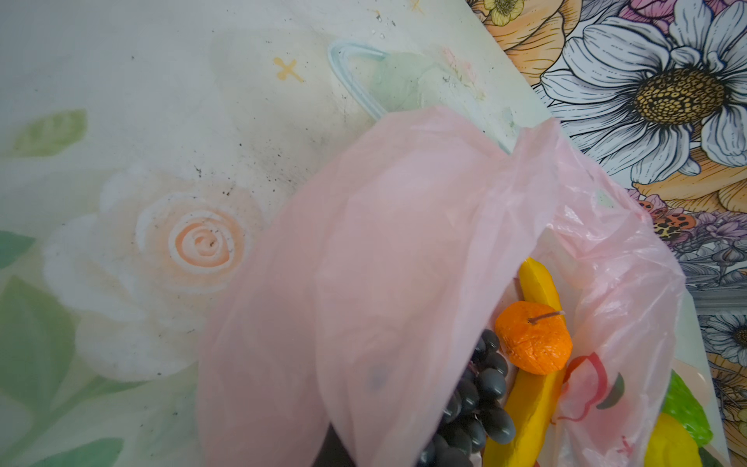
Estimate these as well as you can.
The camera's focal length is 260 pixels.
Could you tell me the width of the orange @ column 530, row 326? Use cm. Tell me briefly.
Roughly 5.2 centimetres.

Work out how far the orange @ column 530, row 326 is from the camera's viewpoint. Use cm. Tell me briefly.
It's 21.5 centimetres away.

